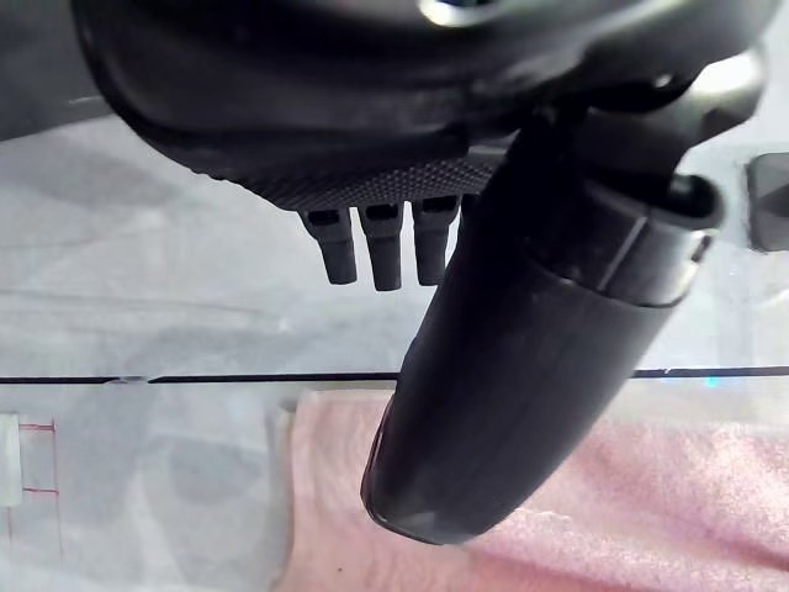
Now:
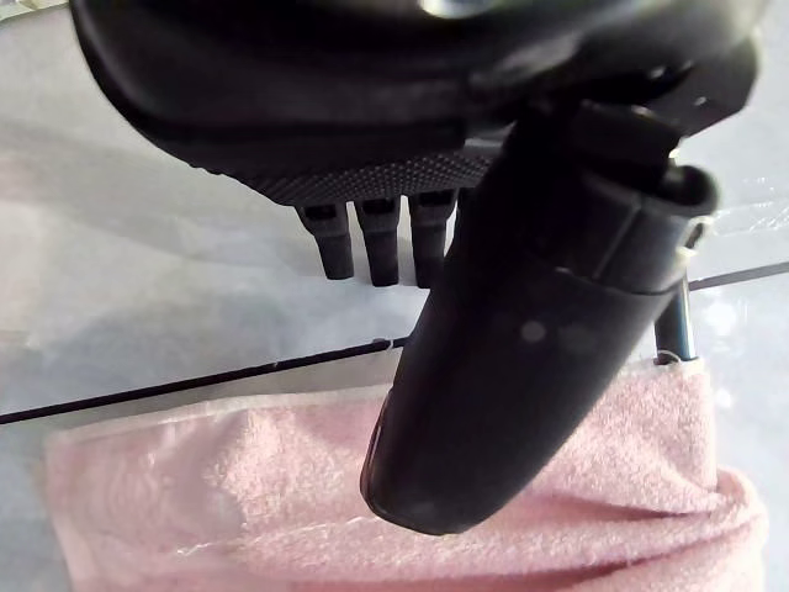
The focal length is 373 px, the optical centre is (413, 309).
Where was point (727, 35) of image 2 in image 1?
on the gripper
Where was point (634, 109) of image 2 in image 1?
on the gripper
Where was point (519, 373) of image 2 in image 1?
on the gripper
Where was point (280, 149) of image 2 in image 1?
on the gripper
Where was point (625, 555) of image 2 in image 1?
out of view
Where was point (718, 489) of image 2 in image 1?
out of view
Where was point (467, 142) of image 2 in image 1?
on the gripper
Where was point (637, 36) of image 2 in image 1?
on the gripper
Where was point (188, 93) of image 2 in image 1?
on the gripper
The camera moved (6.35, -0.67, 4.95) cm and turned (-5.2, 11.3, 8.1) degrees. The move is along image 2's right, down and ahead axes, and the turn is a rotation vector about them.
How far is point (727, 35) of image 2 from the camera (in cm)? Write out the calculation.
Same point in image 1: it moves with the camera, so can't triangulate
Estimated depth ≈ 3.9 cm
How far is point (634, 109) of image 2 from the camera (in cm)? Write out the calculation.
Same point in image 1: it moves with the camera, so can't triangulate
Estimated depth ≈ 4.1 cm
